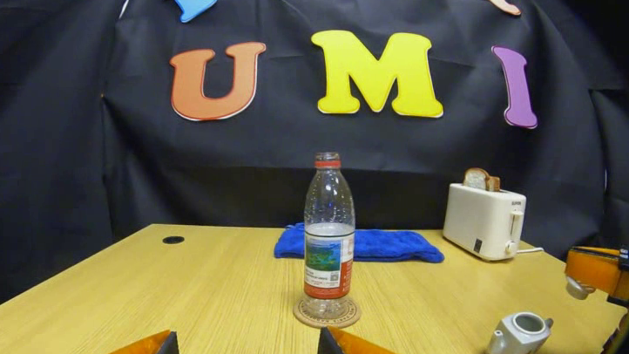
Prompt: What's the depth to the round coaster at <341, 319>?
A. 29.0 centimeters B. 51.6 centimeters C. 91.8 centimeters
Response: A

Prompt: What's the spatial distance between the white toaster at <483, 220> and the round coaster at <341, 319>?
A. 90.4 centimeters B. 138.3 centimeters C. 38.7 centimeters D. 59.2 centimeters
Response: C

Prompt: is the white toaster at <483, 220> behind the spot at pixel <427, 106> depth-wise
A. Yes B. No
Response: B

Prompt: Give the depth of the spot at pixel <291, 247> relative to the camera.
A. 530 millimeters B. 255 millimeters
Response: A

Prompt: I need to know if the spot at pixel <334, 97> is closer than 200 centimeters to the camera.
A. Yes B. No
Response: A

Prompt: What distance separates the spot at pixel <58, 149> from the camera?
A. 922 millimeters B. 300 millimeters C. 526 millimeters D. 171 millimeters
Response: C

